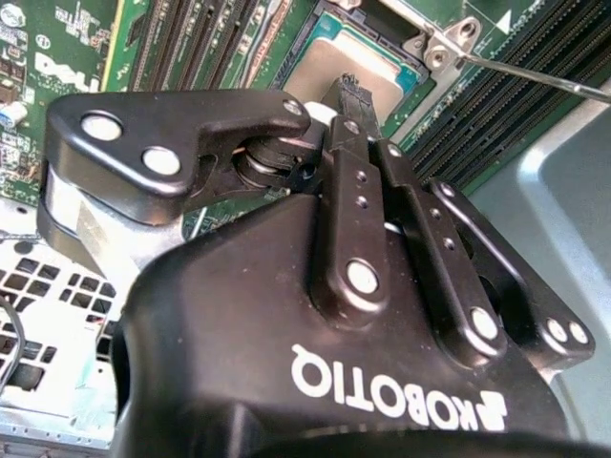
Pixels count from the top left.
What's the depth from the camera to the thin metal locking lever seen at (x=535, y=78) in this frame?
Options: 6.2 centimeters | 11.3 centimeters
11.3 centimeters
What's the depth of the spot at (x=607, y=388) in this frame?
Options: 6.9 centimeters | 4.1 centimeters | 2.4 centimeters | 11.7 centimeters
11.7 centimeters
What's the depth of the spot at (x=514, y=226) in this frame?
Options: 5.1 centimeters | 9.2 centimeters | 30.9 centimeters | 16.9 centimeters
16.9 centimeters
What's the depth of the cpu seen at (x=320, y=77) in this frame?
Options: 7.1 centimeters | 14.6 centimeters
14.6 centimeters
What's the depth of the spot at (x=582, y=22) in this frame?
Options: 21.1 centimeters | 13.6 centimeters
13.6 centimeters
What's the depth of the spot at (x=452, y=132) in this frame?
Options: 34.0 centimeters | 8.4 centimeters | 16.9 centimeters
16.9 centimeters
